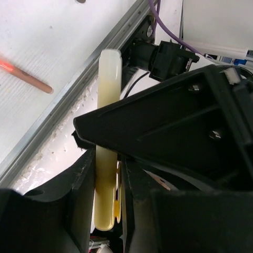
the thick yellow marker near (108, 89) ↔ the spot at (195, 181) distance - 73 millimeters
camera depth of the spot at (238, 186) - 121 millimeters
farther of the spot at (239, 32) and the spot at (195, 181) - the spot at (239, 32)
